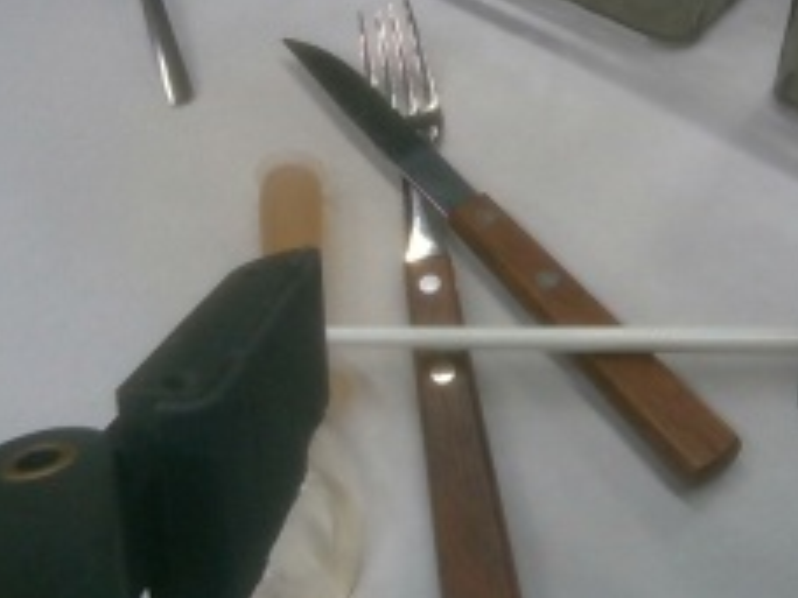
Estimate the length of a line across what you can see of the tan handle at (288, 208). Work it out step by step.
Real size ≈ 1.8 cm
Opposite edges: (260, 208), (323, 208)
Size in the image = 323 − 260 = 63 px
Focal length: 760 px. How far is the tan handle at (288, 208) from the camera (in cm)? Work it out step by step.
Distance = focal length × real size ÷ size in the image = 760 × 1.8 ÷ 63 = 21.7 cm
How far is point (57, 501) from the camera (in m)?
0.060
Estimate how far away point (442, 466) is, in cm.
17.1
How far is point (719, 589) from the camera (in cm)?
15.9
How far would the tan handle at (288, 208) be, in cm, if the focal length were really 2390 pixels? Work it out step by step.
Distance = focal length × real size ÷ size in the image = 2390 × 1.8 ÷ 63 = 68.3 cm
